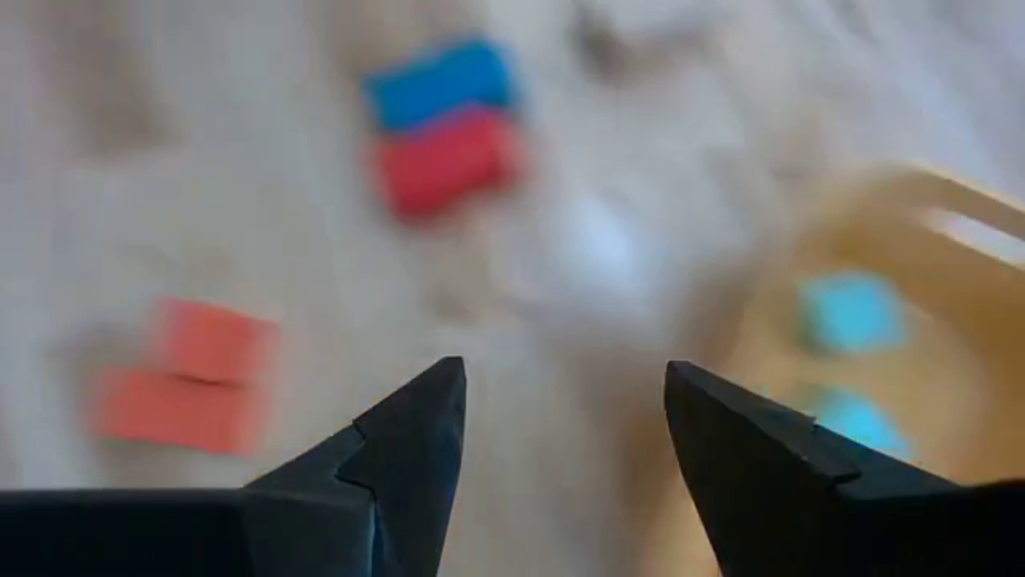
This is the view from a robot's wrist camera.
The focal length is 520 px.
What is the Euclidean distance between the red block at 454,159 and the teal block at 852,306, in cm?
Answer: The distance is about 17.7 cm.
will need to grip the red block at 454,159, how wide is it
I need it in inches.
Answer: Approximately 1.4 in.
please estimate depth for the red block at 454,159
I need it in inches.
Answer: 8.8 in.
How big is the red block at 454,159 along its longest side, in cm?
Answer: Estimated 6.1 cm.
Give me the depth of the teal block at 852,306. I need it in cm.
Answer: About 21.1 cm.
